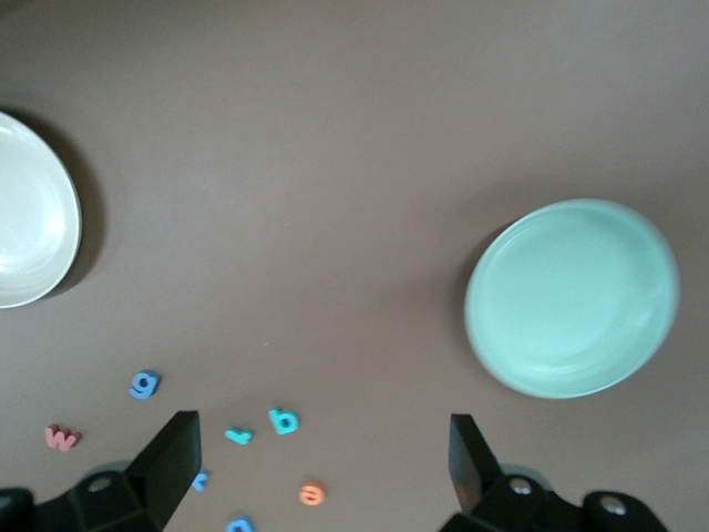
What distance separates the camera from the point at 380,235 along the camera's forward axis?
43.1cm

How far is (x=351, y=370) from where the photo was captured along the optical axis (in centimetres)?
46.3

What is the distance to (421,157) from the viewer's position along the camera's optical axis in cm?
41.4

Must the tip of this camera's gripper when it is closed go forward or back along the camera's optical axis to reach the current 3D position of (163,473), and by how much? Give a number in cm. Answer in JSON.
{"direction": "back", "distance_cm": 4.3}

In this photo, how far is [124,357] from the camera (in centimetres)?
47.2

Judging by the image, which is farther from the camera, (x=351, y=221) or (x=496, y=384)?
(x=496, y=384)

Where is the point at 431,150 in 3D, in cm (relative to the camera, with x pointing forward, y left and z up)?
(41.2, -7.1, 11.3)

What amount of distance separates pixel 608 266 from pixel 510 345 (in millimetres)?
125

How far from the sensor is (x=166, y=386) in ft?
1.56

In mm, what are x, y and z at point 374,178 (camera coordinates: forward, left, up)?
(420, -17, 87)

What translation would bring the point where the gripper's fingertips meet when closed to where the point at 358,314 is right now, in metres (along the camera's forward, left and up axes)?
(0.286, -0.012, 0.011)

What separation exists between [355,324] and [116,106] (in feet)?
1.05

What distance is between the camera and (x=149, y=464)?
115 mm

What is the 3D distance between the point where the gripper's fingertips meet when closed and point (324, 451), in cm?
35.6

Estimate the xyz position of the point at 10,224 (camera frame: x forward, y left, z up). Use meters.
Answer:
(0.435, 0.355, 0.044)

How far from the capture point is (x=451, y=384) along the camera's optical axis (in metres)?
0.46

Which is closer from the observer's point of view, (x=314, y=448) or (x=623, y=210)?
(x=623, y=210)

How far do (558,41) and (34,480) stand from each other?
0.74 metres

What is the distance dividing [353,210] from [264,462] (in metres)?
0.31

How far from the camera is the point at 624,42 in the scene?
0.39m

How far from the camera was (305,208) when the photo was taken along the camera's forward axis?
1.406ft

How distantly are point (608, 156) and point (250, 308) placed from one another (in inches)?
15.20

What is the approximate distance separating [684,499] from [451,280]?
371mm

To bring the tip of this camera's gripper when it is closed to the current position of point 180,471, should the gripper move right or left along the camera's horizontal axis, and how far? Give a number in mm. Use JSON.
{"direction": "left", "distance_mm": 45}

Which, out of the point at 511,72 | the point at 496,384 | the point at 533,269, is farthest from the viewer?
the point at 496,384

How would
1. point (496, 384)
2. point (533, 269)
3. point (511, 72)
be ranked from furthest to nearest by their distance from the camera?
point (496, 384)
point (533, 269)
point (511, 72)

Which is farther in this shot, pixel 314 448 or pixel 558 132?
pixel 314 448
